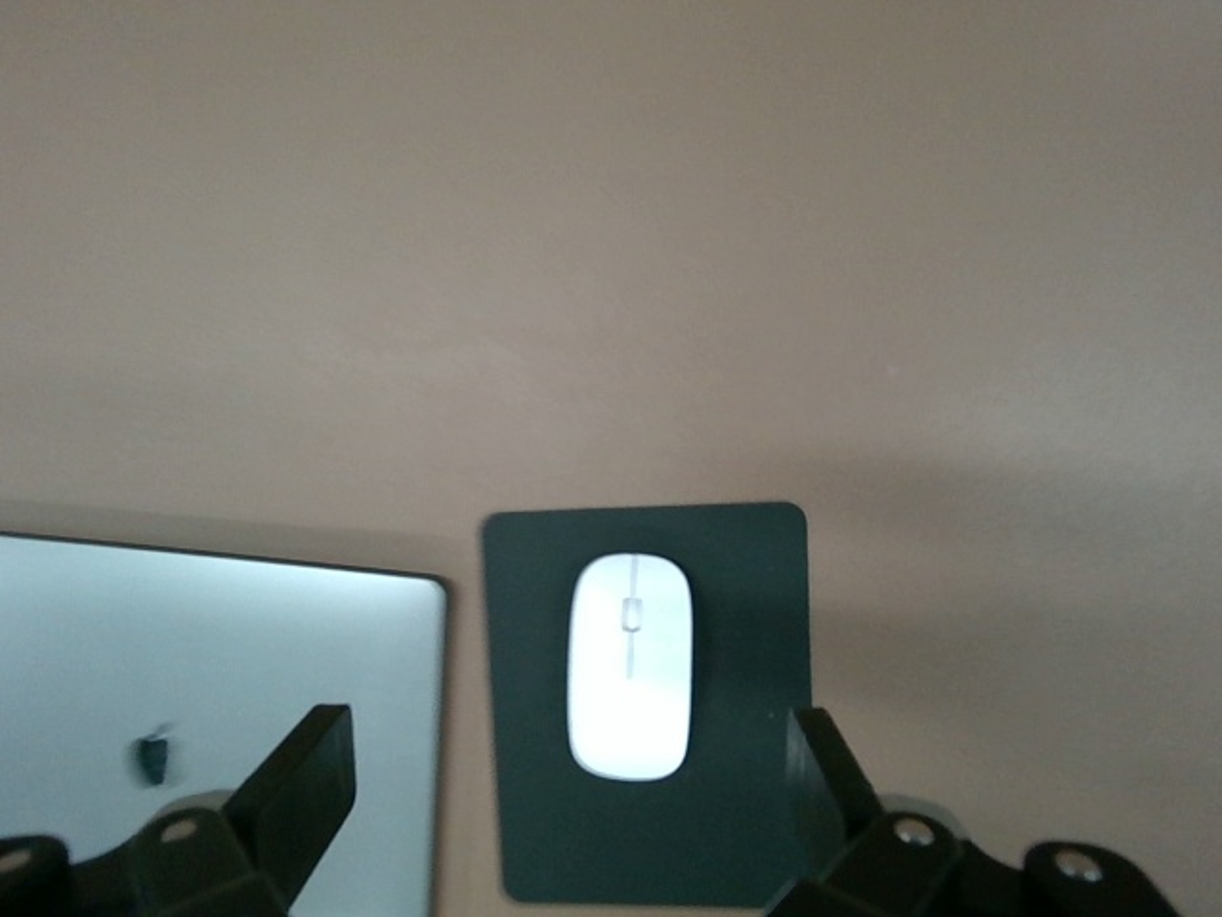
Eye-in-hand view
[INFO] longest side of the mouse: 10.9 cm
[INFO] the mouse real width: 5.9 cm
